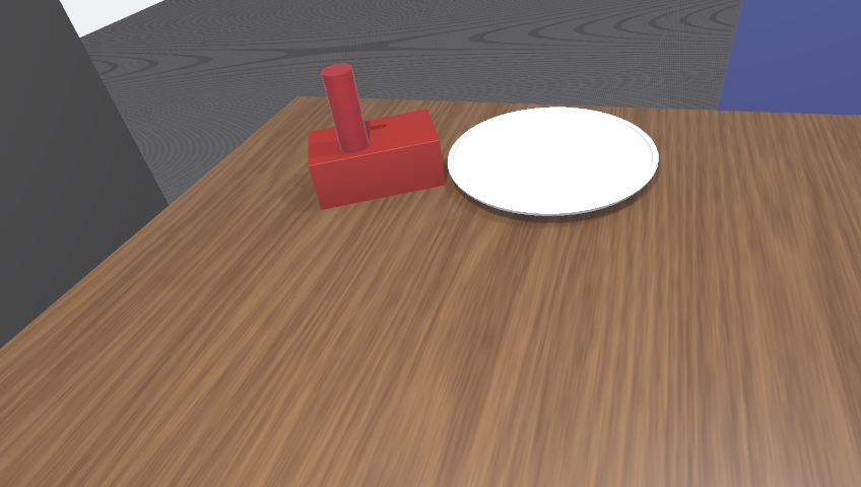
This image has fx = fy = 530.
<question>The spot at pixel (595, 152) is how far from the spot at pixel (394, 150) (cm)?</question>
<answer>17.3 cm</answer>
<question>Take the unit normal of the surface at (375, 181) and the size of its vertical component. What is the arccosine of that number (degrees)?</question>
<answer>90 degrees</answer>
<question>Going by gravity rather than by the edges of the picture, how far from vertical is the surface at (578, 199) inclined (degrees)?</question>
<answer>86 degrees</answer>
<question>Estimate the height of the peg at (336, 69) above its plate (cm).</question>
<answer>6.4 cm</answer>
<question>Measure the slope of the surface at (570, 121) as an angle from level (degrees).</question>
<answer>18 degrees</answer>
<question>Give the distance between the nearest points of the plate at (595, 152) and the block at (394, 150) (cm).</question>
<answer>0.4 cm</answer>
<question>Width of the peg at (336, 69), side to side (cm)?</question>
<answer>2.3 cm</answer>
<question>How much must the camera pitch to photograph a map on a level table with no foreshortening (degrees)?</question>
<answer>51 degrees</answer>
